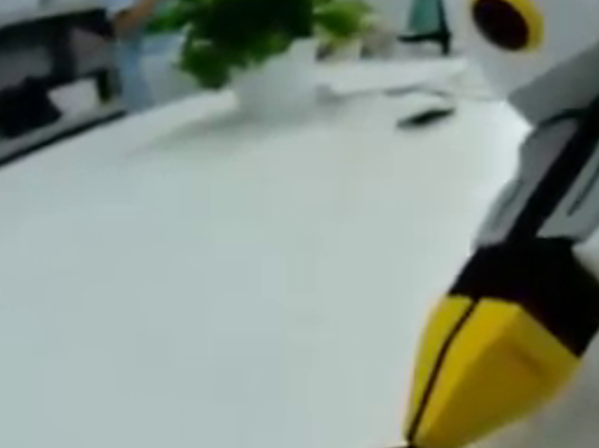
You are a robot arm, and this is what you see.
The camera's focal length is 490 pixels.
How far is the spot at pixel [52, 72] from where the picture was taken? Reply in plain English.
Answer:
Its depth is about 239.7 cm.
depth from camera for the spot at pixel [167, 377]
Reply in plain English.
Answer:
It's roughly 21.6 cm from the lens.
What's the camera's distance to the spot at pixel [267, 370]? Reply in plain English.
Answer:
21.0 cm.
Does the spot at pixel [139, 118] or the spot at pixel [442, 248] sit farther from the camera? Reply in plain English.
Answer:
The spot at pixel [139, 118], I'd say.
